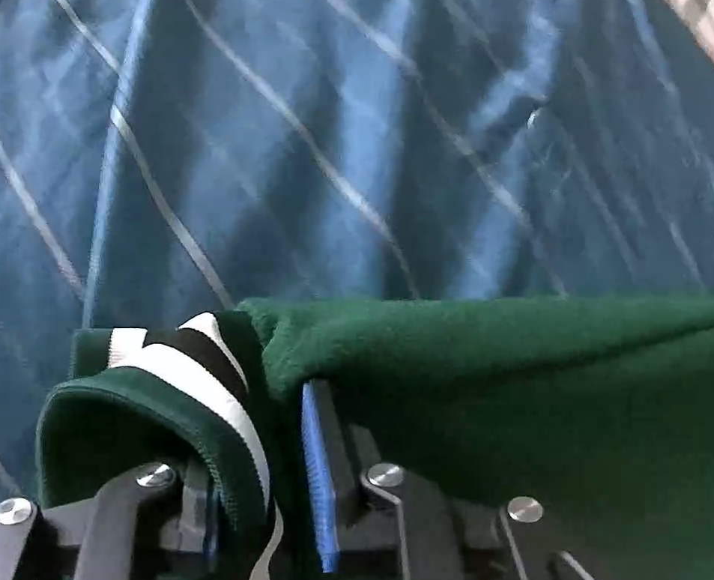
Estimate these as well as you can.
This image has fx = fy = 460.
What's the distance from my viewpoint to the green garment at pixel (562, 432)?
About 151 millimeters.
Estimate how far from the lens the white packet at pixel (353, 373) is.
I can't tell, because I don't see any white packet.
